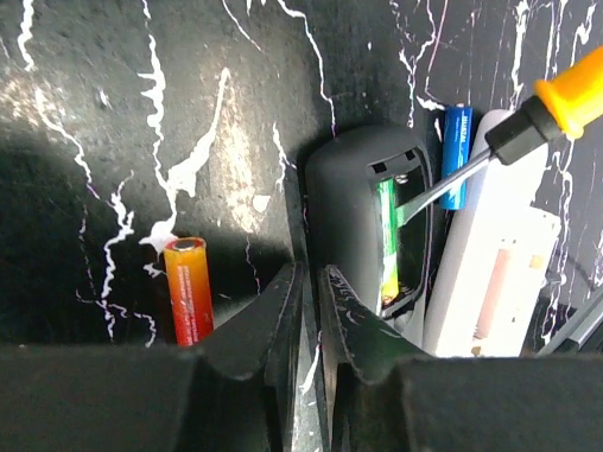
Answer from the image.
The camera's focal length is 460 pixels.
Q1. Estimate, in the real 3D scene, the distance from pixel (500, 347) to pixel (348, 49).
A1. About 17.6 centimetres apart.

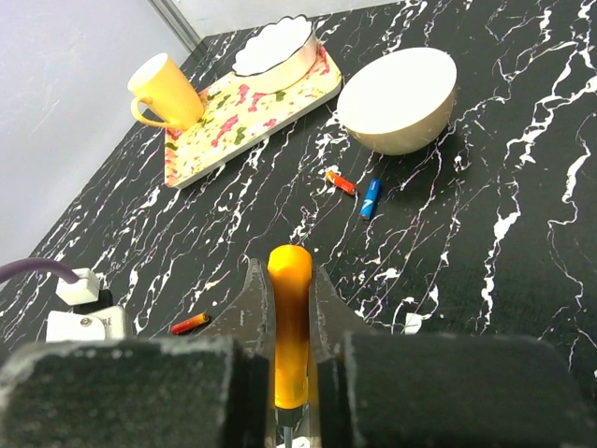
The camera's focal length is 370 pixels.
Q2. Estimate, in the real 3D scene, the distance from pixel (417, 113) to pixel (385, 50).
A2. About 18.3 centimetres apart.

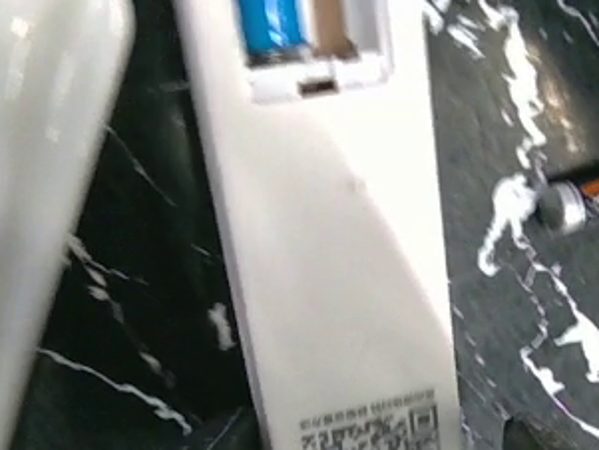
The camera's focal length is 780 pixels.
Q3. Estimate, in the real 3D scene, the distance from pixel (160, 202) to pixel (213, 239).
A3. About 1.1 centimetres apart.

